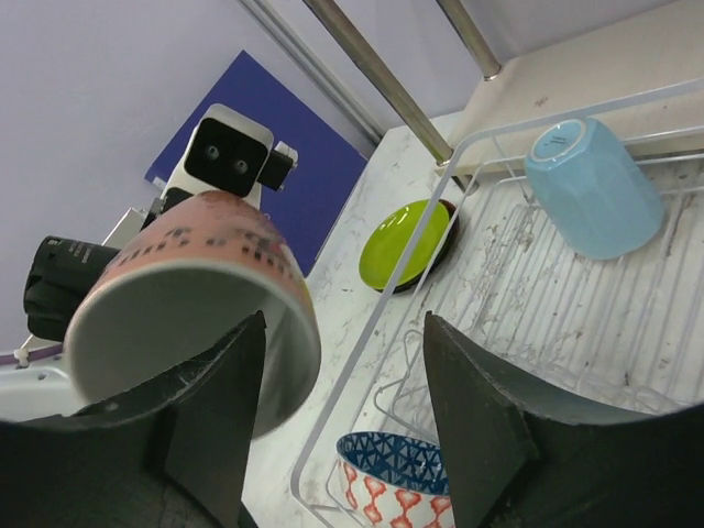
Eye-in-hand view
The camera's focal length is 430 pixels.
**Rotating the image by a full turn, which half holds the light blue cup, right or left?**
Right

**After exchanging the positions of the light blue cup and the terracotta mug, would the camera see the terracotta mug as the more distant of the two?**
Yes

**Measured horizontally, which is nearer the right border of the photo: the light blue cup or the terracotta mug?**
The light blue cup

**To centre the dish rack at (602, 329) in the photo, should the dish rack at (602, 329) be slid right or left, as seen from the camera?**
Left

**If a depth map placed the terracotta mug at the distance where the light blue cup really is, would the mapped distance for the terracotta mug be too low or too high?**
Too high

